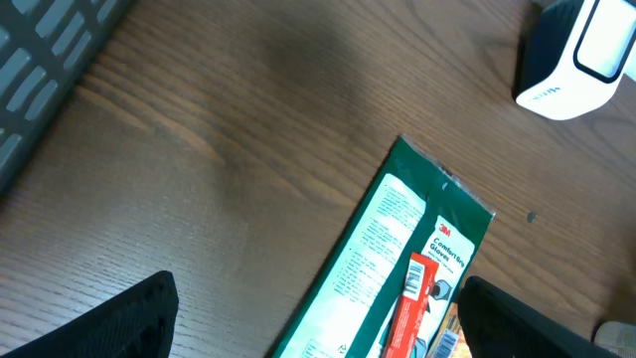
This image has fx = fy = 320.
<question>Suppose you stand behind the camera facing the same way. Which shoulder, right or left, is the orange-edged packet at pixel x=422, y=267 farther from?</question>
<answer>Left</answer>
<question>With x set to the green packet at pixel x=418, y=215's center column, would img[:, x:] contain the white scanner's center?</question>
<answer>Yes</answer>
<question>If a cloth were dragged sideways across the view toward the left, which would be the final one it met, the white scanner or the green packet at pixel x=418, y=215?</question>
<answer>The green packet</answer>
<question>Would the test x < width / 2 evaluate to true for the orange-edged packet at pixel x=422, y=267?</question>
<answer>No</answer>
